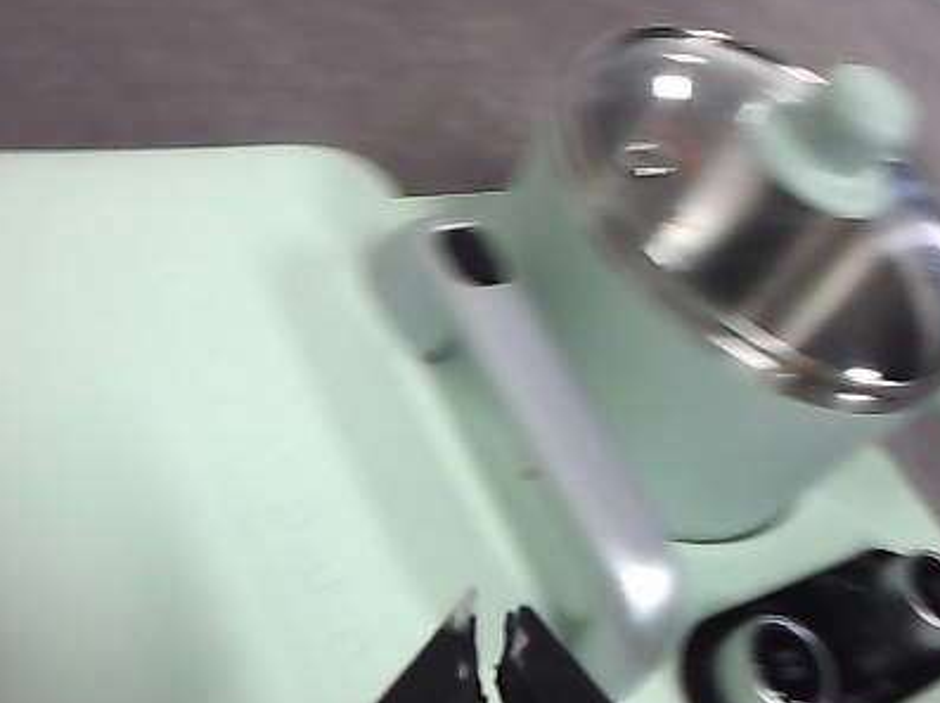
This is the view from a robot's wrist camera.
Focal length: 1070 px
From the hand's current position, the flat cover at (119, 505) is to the left.
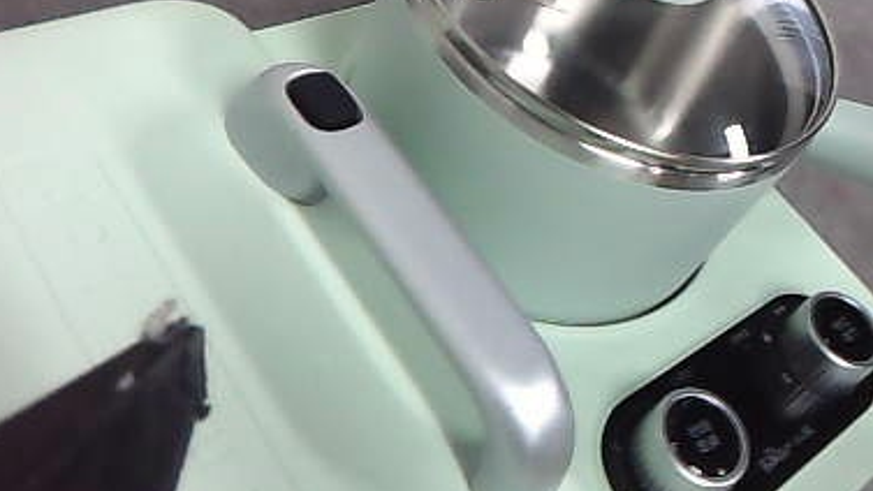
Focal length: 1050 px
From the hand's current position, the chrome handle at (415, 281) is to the left.
